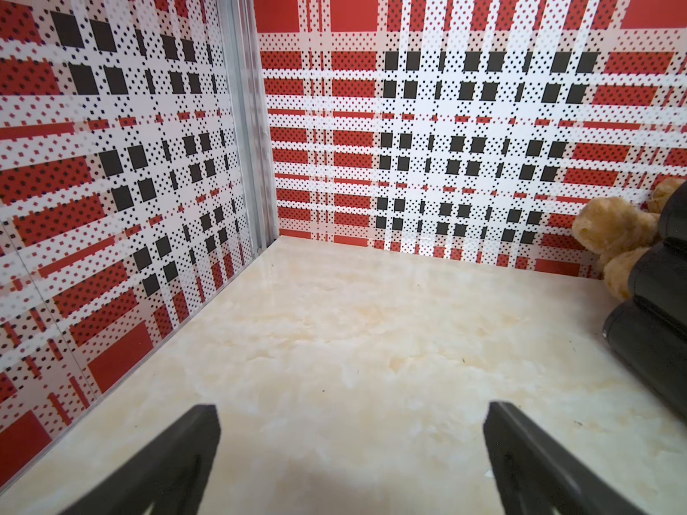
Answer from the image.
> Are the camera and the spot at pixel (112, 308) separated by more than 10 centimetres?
yes
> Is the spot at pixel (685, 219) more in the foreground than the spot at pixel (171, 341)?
yes
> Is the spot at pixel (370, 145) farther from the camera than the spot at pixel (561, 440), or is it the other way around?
the spot at pixel (370, 145)
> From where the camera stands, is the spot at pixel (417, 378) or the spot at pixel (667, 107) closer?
the spot at pixel (417, 378)
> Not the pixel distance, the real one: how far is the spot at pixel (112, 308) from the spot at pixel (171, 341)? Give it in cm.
roughly 6.8 centimetres
